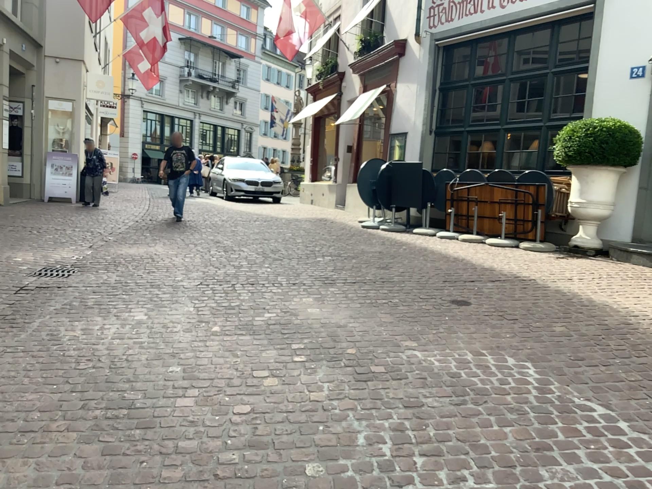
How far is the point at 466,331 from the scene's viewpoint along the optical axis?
388cm

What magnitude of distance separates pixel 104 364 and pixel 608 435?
2682 millimetres

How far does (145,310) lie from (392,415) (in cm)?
235

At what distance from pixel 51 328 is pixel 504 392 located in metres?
2.97

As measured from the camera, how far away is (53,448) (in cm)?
234

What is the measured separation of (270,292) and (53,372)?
205cm

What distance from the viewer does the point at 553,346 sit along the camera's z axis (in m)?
3.58

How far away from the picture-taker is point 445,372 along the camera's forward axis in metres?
3.15

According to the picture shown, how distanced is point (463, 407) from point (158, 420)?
149 centimetres

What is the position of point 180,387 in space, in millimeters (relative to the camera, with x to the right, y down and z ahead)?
(-749, 763, 2924)

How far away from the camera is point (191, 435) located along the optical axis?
2457 millimetres

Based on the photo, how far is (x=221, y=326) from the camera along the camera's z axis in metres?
3.90

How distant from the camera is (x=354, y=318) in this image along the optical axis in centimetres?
414

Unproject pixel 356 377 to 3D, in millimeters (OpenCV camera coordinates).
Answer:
(202, 744, 3074)

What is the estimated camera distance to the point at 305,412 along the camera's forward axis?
2664 mm

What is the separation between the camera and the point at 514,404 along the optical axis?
276 centimetres

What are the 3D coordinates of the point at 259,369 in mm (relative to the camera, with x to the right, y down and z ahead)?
(-353, 721, 3160)
